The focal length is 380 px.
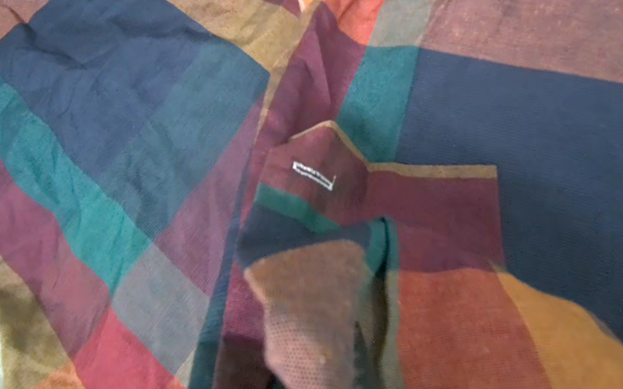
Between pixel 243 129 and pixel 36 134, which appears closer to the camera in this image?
pixel 243 129

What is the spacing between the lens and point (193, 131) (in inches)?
8.97

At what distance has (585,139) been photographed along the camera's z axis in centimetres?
16.0

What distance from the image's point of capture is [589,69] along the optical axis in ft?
0.53

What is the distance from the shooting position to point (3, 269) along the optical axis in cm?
25.8

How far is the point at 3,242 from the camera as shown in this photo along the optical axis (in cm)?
26.1

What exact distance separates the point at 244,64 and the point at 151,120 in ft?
0.22

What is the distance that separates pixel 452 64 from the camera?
0.18 meters

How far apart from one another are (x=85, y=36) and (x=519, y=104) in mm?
274

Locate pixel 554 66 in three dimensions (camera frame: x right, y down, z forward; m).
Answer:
(0.115, -0.056, 0.165)

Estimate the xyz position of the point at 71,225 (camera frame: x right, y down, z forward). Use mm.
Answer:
(-146, 15, 247)

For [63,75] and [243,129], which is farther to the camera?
[63,75]

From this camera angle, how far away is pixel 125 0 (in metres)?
0.25

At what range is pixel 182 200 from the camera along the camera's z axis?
22.9 centimetres

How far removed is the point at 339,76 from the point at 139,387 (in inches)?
7.34

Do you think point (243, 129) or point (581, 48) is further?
point (243, 129)
